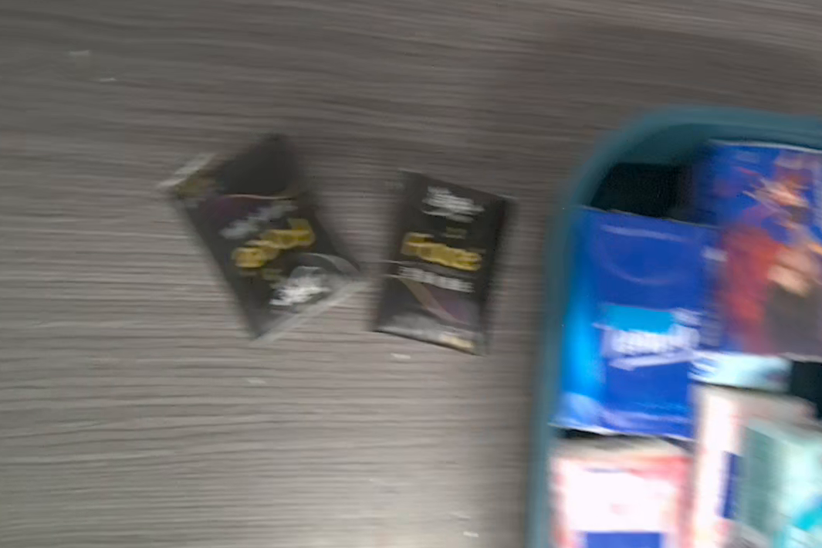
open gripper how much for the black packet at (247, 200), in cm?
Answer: 4.4cm
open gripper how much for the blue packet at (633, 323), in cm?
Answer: 4.9cm
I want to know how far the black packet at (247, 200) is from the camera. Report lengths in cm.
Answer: 19.6cm
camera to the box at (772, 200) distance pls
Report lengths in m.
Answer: 0.188m
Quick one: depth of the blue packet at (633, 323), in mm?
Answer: 180mm
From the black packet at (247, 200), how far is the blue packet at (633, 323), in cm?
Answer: 14.9cm
